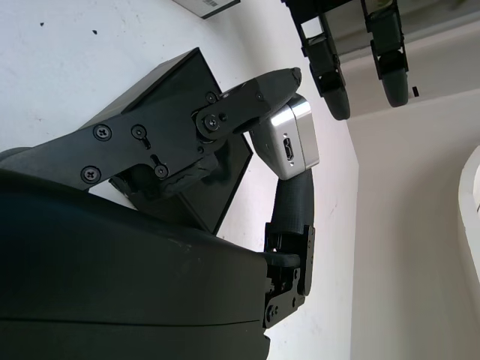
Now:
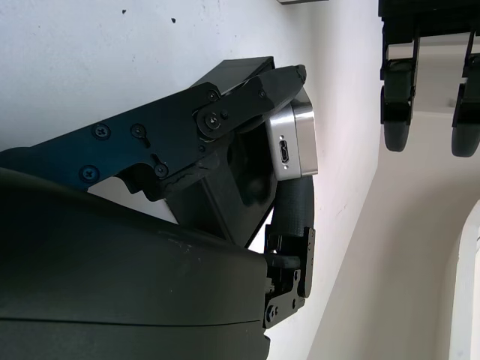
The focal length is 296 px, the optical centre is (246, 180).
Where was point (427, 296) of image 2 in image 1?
[448, 275]
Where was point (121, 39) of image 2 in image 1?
[45, 48]
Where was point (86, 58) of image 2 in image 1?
[12, 65]
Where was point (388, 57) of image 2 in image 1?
[305, 35]
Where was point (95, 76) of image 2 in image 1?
[25, 81]
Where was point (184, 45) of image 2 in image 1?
[112, 53]
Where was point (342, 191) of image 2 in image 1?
[327, 189]
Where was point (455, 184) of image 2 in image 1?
[436, 160]
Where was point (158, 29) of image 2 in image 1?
[82, 40]
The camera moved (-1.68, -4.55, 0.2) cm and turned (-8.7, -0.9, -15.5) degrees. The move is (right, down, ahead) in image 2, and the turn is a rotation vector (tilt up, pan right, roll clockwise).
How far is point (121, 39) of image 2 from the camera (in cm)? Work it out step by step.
Match in image 1: (45, 48)
Lens distortion: small
With the camera's turn undone = (45, 48) rotated by (8.7, 0.9, 15.5) degrees = (85, -63)
Parallax in y = -63 - 39 = -102 px
Pixels from centre = -63 - 180 = -243 px
Depth = (focal length * move down - pixels from centre * move ahead) / parallax = (296 * (-4.55) - (-243) * 0.2) / (-102) = (-1346.8 - (-48.6)) / (-102) = -1298.2 / (-102) = 12.7 cm
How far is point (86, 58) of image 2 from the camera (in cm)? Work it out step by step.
Match in image 1: (12, 65)
Lens distortion: small
With the camera's turn undone = (12, 65) rotated by (8.7, 0.9, 15.5) degrees = (47, -53)
Parallax in y = -53 - 58 = -111 px
Pixels from centre = -53 - 180 = -233 px
Depth = (focal length * move down - pixels from centre * move ahead) / parallax = (296 * (-4.55) - (-233) * 0.2) / (-111) = (-1346.8 - (-46.6)) / (-111) = -1300.2 / (-111) = 11.7 cm
